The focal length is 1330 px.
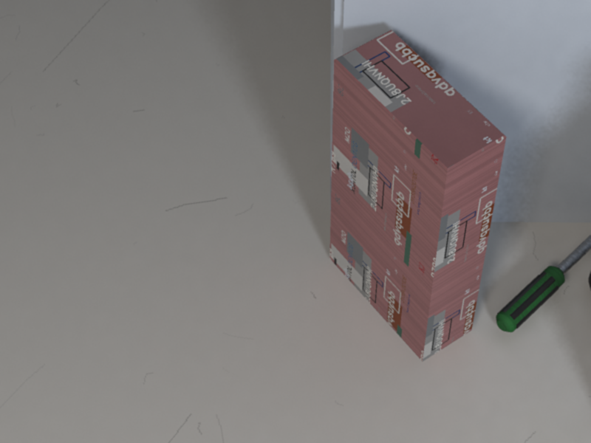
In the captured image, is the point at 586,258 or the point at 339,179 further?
the point at 586,258

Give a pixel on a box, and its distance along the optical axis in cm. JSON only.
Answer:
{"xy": [411, 191], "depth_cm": 67.6}

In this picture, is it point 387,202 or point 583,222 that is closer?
point 387,202

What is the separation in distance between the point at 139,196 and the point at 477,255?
23.9 centimetres

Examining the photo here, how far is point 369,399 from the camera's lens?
29.76 inches

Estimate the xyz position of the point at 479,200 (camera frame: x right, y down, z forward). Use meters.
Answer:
(0.093, -0.011, 0.674)

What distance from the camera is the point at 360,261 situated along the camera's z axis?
776mm

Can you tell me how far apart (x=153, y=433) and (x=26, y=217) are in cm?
17.7

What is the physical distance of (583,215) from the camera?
82.5 centimetres

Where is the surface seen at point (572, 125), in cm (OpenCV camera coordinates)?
(15.8, -5.5, 75.9)

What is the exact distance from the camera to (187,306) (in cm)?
79.5

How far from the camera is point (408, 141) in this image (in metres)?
0.651

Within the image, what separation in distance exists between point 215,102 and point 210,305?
6.42 inches

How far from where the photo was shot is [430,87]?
0.664 m

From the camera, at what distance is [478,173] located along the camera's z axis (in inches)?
25.72

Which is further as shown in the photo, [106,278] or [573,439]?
[106,278]

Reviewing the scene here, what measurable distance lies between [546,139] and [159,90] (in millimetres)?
275

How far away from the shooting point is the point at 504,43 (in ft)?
2.326
